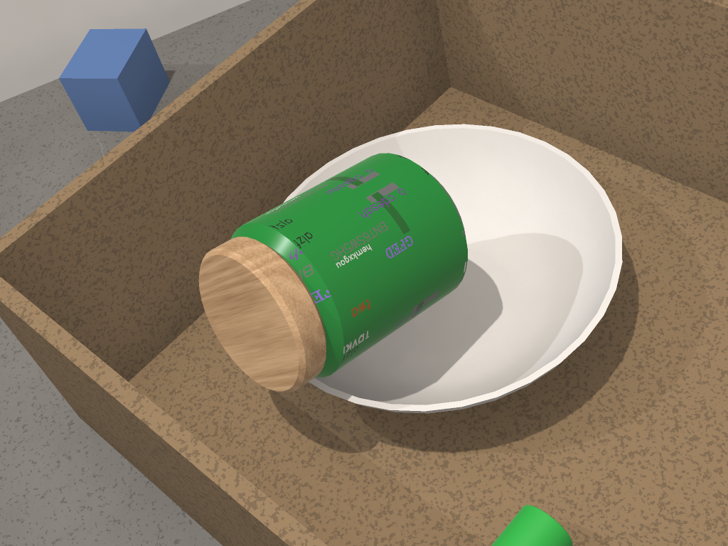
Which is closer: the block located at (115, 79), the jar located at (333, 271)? jar
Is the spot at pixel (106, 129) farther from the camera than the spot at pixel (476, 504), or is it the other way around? spot at pixel (106, 129)
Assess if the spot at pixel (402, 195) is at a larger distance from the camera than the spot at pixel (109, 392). yes
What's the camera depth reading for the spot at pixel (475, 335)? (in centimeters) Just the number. 48.1
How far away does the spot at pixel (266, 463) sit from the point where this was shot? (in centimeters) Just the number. 46.3
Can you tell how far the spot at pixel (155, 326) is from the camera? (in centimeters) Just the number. 50.7
